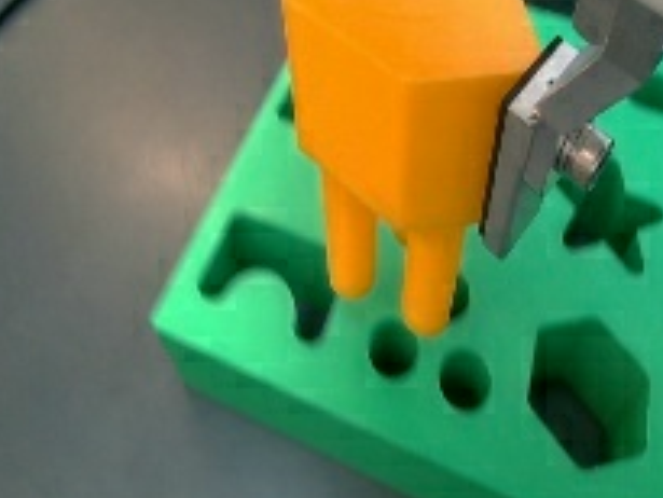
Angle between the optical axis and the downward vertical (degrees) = 34°
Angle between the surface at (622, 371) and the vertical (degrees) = 2°
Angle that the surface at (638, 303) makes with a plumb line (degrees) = 90°
